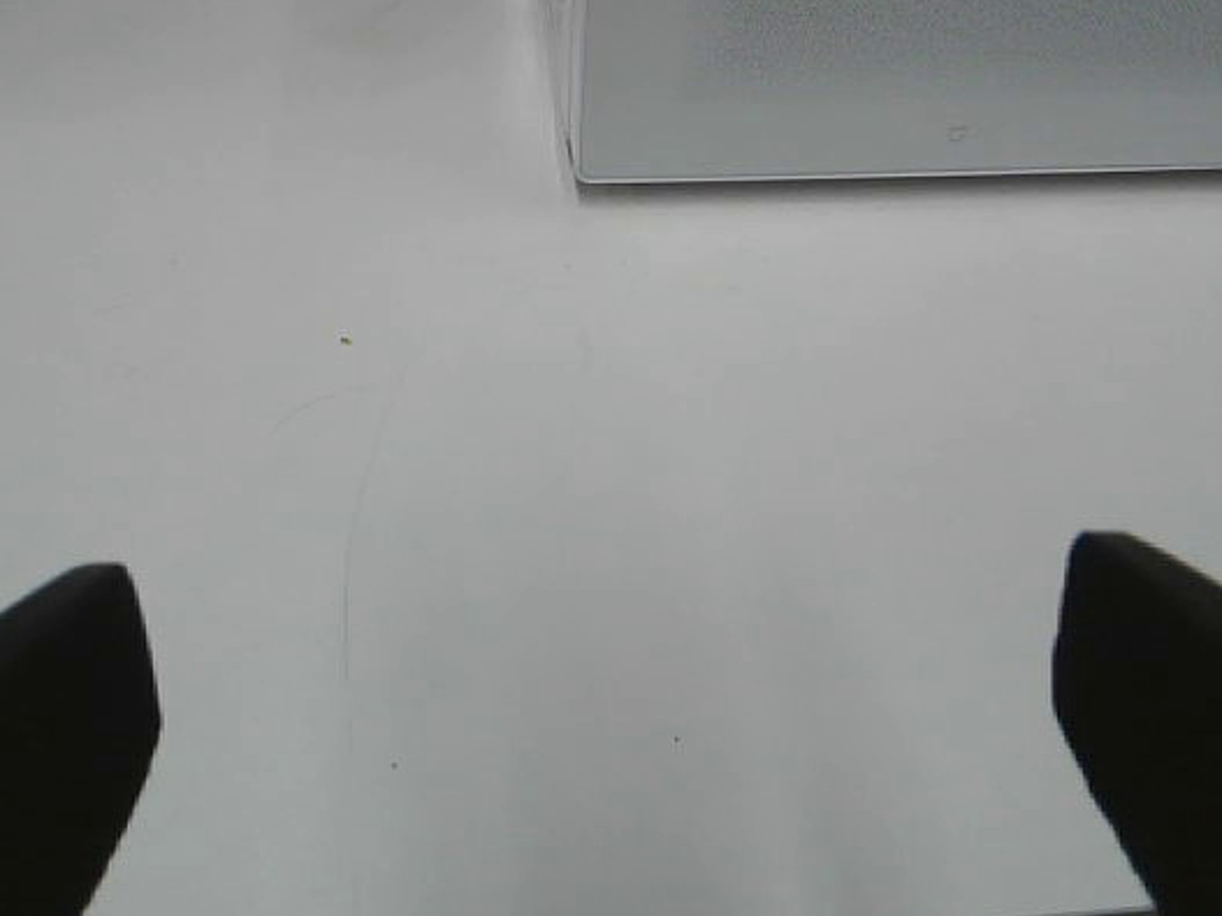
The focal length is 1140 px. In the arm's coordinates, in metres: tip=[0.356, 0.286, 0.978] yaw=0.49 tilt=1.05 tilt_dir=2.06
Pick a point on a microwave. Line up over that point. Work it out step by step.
Microwave: pixel (937, 24)
Going straight down, the gripper lands: below the image
Error right in the image ≈ 0.144 m
Error up in the image ≈ 0.366 m
Image right, in the arm's axes = (cos(yaw), sin(yaw)) = (cos(0.49), sin(0.49)) = (0.882, 0.471)
Image up, in the arm's axes = (-sin(yaw), cos(yaw)) = (-0.471, 0.882)
Move = error right × image right + error up × image up = 0.144 × (0.882, 0.471) + 0.366 × (-0.471, 0.882) = (-0.045, 0.391) m
Goal = tip + move = (0.356, 0.286) + (-0.045, 0.391) = (0.311, 0.677) m
Length of the move = √((-0.045)² + 0.391²) = 0.394 m
Lined up before moving (within 0.02 m)? 0.394 ≥ 0.02, so no
